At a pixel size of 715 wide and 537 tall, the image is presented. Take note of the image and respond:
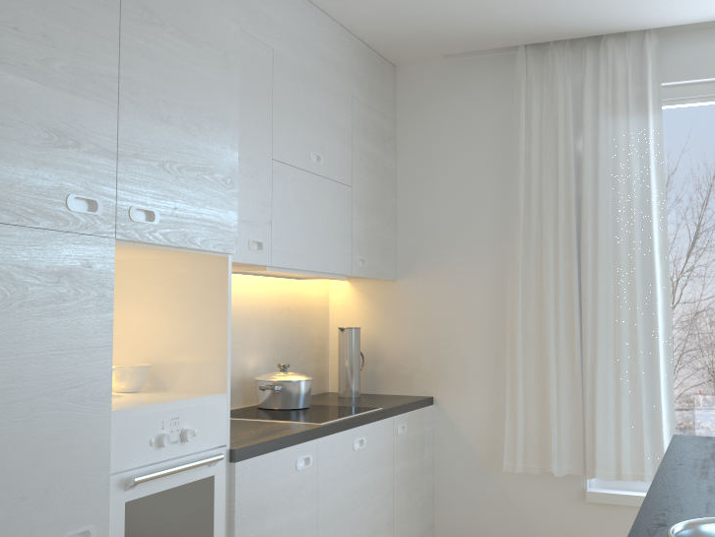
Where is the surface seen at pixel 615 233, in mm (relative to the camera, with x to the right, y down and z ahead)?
(1206, -167, 4141)

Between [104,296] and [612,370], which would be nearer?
[104,296]

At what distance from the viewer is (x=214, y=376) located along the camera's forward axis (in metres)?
2.69

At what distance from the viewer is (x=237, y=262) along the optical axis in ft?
10.2

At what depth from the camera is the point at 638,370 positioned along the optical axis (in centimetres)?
404

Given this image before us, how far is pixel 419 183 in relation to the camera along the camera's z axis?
4.61 metres

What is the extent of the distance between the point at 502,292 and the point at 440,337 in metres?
0.40

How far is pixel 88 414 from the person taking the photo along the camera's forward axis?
2.05 meters

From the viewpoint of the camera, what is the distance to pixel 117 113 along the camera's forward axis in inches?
85.3

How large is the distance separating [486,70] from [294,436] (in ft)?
7.66

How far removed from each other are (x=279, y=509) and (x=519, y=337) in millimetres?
1777

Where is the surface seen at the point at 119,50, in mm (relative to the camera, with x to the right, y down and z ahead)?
(-603, -552, 2180)

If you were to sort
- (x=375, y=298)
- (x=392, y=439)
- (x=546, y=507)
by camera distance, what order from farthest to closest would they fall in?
(x=375, y=298) > (x=546, y=507) > (x=392, y=439)

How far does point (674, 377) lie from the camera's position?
4.17m

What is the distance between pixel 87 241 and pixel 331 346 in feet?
9.15

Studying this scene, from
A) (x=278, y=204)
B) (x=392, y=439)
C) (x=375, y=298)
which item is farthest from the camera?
(x=375, y=298)

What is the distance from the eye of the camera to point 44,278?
1.92 metres

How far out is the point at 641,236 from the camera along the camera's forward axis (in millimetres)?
4148

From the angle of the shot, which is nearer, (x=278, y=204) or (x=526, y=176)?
(x=278, y=204)

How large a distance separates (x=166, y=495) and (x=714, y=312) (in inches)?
111

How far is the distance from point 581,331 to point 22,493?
2.96m

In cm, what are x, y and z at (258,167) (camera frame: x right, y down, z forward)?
(-37, -38, 326)

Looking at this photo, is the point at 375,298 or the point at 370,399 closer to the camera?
the point at 370,399
